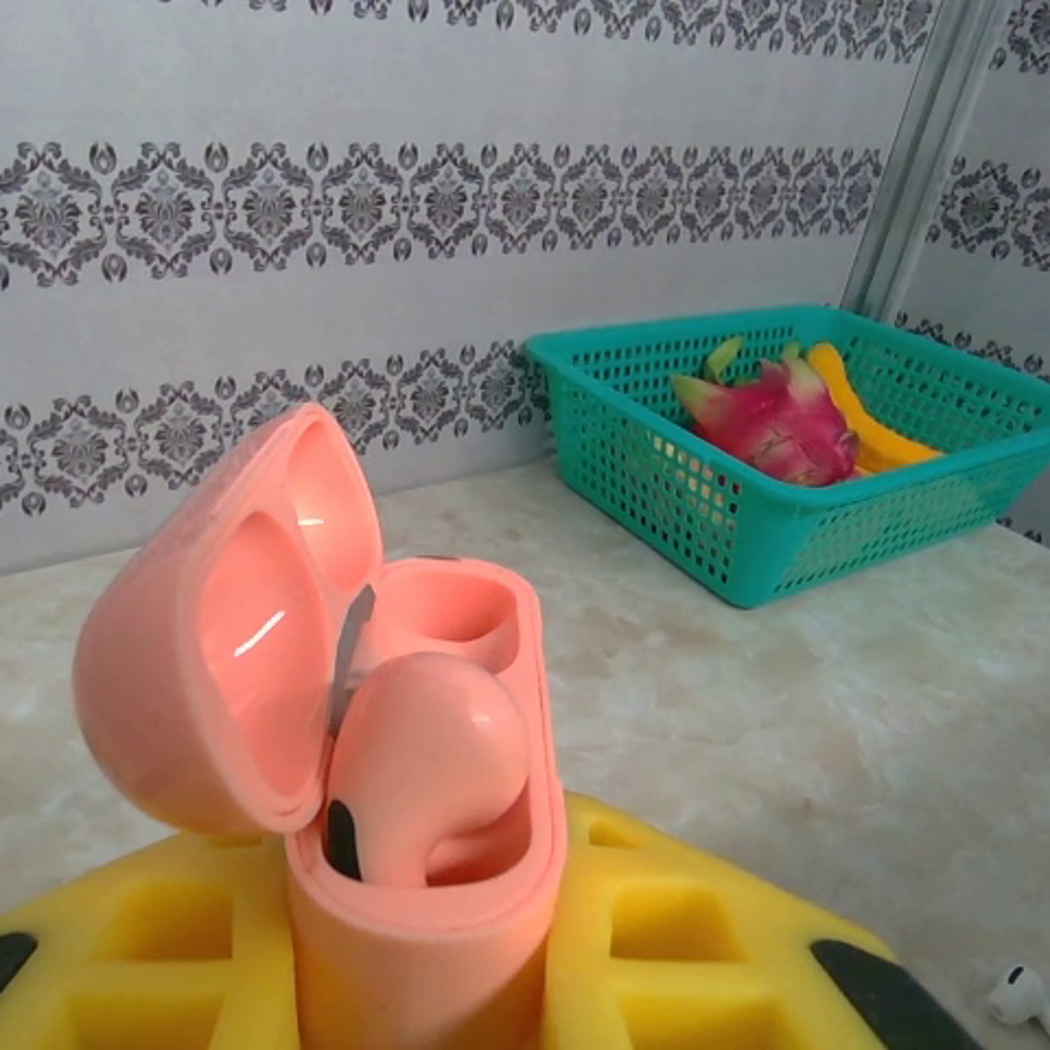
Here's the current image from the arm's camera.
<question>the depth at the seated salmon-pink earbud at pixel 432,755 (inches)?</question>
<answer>About 2.4 in.</answer>
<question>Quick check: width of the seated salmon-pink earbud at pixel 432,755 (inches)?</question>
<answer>About 0.5 in.</answer>
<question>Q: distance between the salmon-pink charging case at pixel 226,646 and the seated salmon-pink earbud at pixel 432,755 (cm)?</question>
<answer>About 1.7 cm.</answer>
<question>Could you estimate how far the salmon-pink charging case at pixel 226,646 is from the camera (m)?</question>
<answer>About 0.065 m.</answer>
